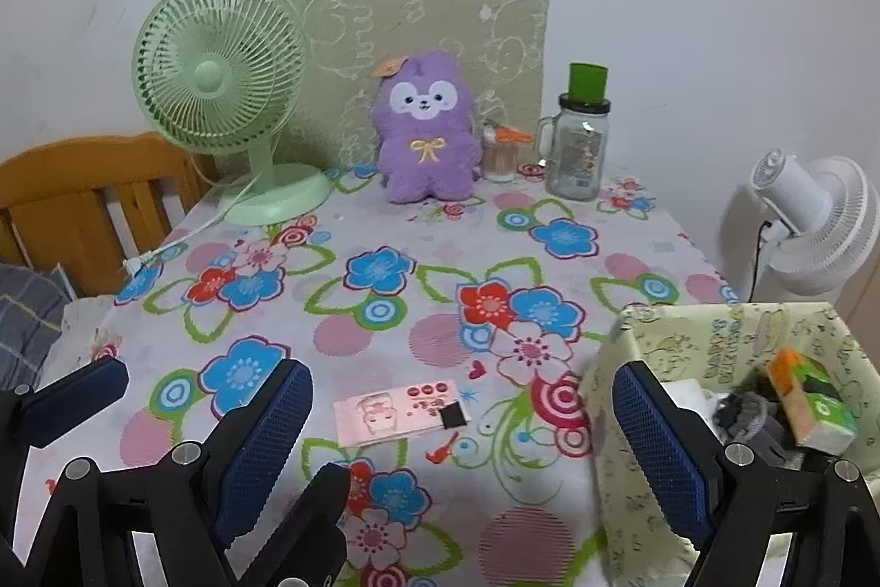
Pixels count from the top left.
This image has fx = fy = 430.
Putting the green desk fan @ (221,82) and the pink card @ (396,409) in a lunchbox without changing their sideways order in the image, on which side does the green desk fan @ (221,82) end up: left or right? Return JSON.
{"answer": "left"}

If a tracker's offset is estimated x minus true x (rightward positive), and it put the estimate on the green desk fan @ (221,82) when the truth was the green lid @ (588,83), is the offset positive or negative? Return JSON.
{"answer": "negative"}

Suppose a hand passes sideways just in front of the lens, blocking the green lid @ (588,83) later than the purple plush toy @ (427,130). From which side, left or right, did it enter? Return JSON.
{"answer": "left"}

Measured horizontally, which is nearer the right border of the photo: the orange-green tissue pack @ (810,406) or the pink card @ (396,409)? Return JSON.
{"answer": "the orange-green tissue pack"}

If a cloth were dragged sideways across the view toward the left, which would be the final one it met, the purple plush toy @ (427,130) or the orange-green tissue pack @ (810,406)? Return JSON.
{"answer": "the purple plush toy"}

